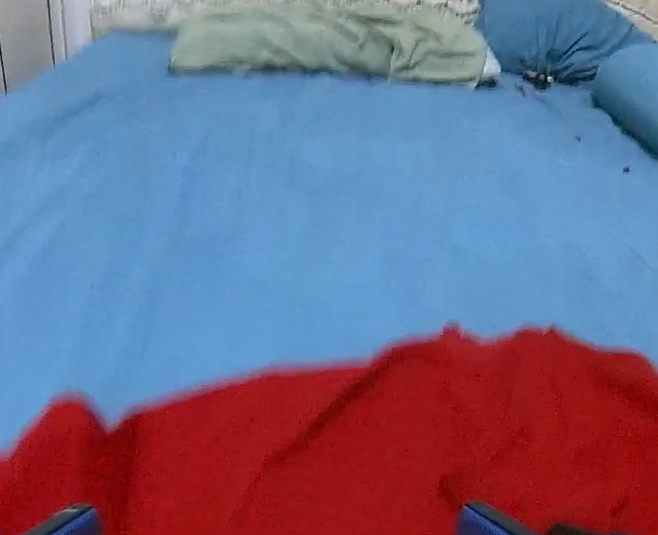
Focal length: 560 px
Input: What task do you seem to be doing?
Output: Handling a red cloth on a bed
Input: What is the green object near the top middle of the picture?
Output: It looks like a pale green pillow lying on the bed.
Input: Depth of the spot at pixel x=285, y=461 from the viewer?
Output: 25.5 cm, roughly.
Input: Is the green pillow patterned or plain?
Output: Plain, with some wrinkles
